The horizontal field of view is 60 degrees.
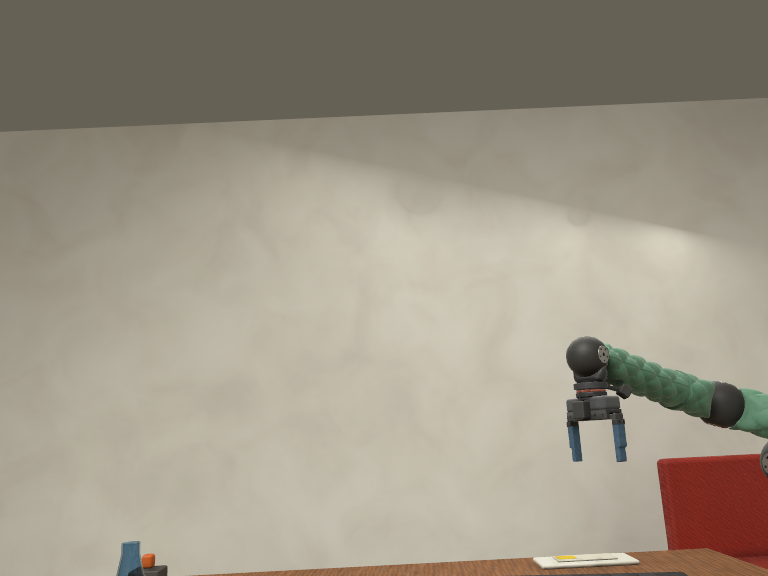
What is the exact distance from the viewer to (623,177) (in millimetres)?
3297

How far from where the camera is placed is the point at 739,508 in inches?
99.99

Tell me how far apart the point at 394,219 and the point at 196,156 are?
1.042 metres

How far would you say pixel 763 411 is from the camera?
1.593 metres

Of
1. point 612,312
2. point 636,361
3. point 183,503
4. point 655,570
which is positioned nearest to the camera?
point 636,361

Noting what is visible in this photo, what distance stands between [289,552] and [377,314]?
1130 mm

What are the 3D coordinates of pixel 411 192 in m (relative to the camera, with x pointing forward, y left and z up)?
(3.278, -0.136, 0.472)

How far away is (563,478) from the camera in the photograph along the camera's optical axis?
9.798ft

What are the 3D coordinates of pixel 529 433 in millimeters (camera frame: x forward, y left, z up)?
(3029, -664, -664)

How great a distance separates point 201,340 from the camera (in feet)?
10.229

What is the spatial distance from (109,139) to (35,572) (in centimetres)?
204.2

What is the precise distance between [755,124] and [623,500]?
199.4 centimetres

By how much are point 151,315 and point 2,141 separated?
120.4 centimetres

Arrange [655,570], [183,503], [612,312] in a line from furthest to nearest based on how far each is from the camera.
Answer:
[612,312] → [183,503] → [655,570]

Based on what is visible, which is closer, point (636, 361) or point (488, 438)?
point (636, 361)

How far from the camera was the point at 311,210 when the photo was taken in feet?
10.686

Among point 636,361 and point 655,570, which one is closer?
point 636,361

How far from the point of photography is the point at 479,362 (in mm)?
3098

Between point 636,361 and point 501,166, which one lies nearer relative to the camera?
point 636,361

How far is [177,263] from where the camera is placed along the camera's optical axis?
10.492 feet

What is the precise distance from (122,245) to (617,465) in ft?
8.340

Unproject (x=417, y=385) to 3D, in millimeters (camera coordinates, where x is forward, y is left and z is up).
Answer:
(3075, -155, -452)

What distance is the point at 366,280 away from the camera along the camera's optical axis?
10.438 feet
